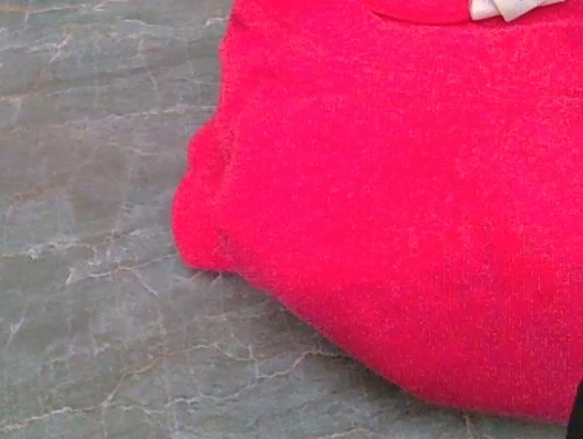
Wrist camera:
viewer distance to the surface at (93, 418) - 16.5 centimeters
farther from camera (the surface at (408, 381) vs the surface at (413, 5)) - The surface at (413, 5)
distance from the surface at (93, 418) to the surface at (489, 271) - 11.1 centimeters
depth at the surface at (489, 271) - 13.9 centimeters
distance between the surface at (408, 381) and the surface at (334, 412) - 2.5 centimeters
